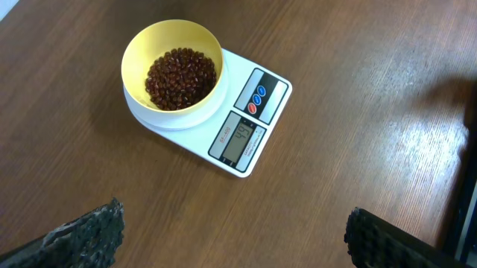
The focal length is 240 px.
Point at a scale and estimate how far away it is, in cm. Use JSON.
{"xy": [227, 136], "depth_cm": 32.3}
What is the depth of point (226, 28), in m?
0.389
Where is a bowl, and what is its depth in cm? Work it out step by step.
Pixel: (174, 33)
Endpoints: (121, 68), (222, 68)
Size in pixels = 222 − 121 = 101 px
True size ≈ 11.9 cm
Distance from the camera = focal length × true size ÷ size in pixels = 240 × 11.9 ÷ 101 = 28.3 cm
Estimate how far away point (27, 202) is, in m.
0.329
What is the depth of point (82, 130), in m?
0.352
